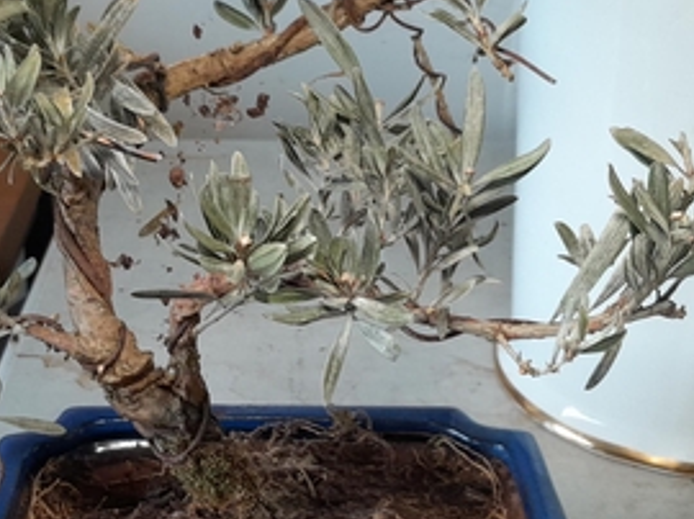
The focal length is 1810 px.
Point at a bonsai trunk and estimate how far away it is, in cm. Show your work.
Position in the image: (116, 343)
Edges: (47, 186), (188, 453)
Span in pixels = sqrt((188 - 47)^2 + (453 - 186)^2) = 302 px
Physical span ≈ 9.7 cm
Depth = focal length * physical span / span in pixels = 1810 * 9.7 / 302 = 58.1 cm
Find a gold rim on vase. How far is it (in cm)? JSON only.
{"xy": [687, 466], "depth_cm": 73.8}
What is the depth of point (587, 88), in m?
0.691
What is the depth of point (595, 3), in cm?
67.4
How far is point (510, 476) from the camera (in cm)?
62.1
